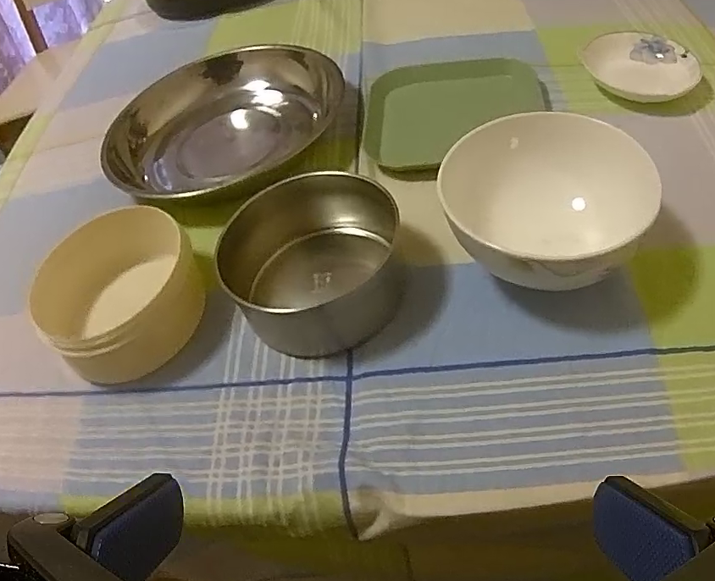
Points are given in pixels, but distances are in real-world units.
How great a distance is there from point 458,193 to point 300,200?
10.8 cm

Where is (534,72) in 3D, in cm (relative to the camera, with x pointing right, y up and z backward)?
(14.3, 18.0, -48.4)

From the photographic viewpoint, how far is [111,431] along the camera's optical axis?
36.1 cm

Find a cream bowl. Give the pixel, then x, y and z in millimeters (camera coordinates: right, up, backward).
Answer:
(116, 290), at (-174, 1, -435)

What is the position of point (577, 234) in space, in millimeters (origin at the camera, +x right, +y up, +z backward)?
(127, 34, -352)

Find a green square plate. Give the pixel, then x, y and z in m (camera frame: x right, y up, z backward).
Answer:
[451, 110], at (0.073, 0.143, -0.484)

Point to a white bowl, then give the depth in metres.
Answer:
(548, 197), 0.365 metres

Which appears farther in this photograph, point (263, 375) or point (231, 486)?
point (263, 375)

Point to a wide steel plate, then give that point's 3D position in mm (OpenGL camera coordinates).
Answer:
(224, 123), at (-116, 147, -536)

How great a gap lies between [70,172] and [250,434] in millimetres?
358

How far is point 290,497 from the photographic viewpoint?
0.312 m

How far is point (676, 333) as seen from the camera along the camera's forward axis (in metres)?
0.323

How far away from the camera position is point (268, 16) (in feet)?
2.219

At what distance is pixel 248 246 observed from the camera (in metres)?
0.402

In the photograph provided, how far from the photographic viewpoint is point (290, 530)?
31.8 centimetres

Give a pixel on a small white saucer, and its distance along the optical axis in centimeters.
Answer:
[641, 66], 47.8 centimeters

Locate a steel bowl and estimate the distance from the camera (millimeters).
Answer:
(315, 261), 407 millimeters

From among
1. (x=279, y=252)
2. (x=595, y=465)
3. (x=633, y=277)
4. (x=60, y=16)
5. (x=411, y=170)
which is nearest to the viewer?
(x=595, y=465)

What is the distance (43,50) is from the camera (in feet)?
5.564

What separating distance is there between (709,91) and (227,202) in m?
0.401

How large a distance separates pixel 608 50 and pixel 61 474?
0.527 meters

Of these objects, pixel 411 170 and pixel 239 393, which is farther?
pixel 411 170

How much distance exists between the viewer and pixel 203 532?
328mm
